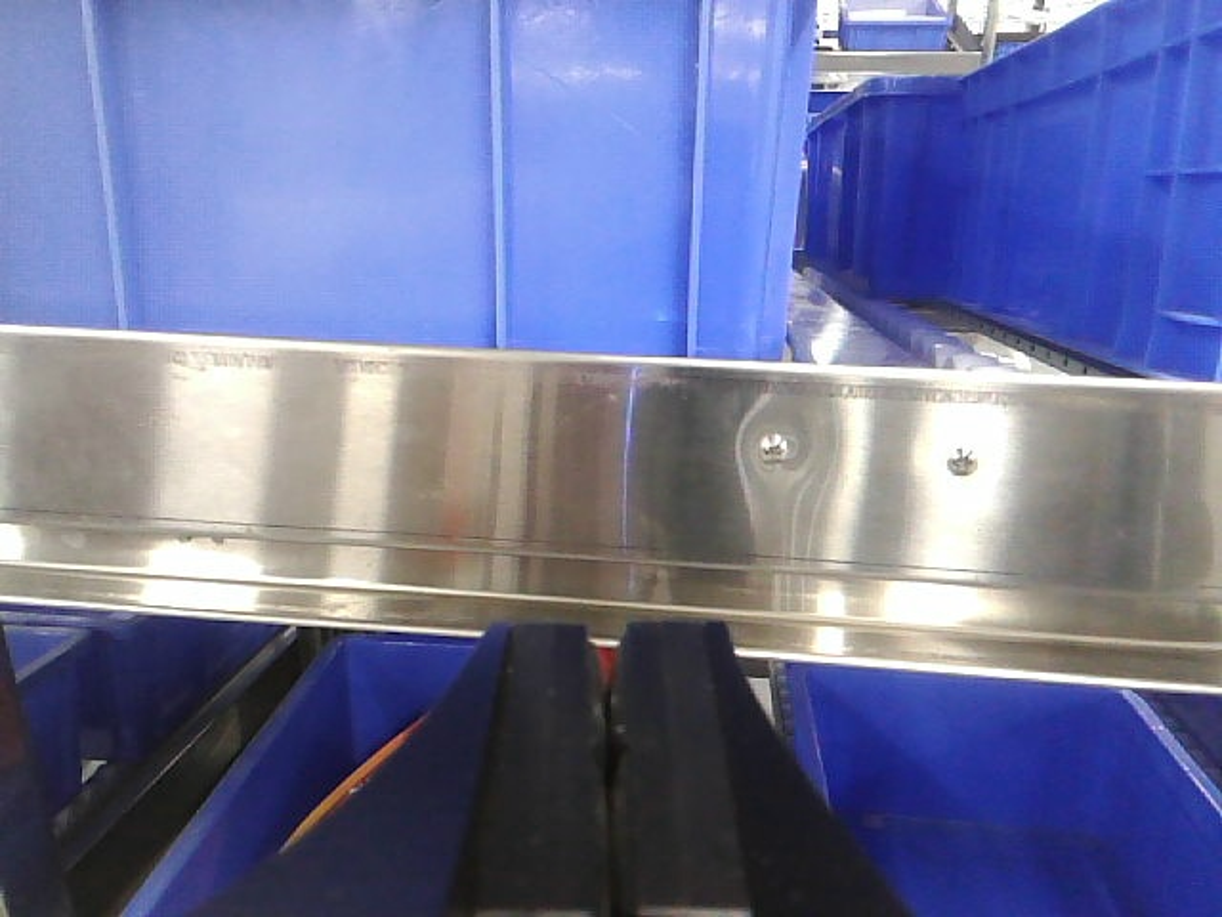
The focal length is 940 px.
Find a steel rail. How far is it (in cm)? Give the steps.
Location: (611, 495)
Edges: (604, 631), (618, 358)
Span in the image = sqrt((618 - 604)^2 + (631 - 358)^2) = 273 px
Actual span: about 9.1 cm
Distance = focal length * actual span / span in the image = 940 * 9.1 / 273 = 31.3 cm
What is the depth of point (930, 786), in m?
0.888
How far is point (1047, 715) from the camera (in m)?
0.853
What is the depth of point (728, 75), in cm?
28.8
